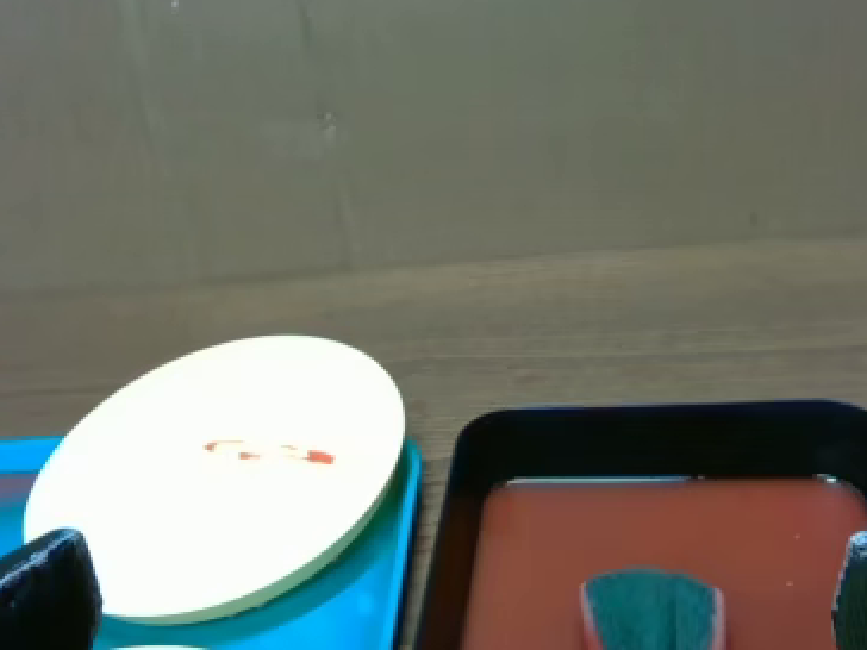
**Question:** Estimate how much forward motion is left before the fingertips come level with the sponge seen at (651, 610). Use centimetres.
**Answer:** Around 12.4 centimetres to go.

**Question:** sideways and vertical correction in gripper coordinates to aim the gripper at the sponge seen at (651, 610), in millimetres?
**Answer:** Move 64 millimetres to the right and 140 millimetres down.

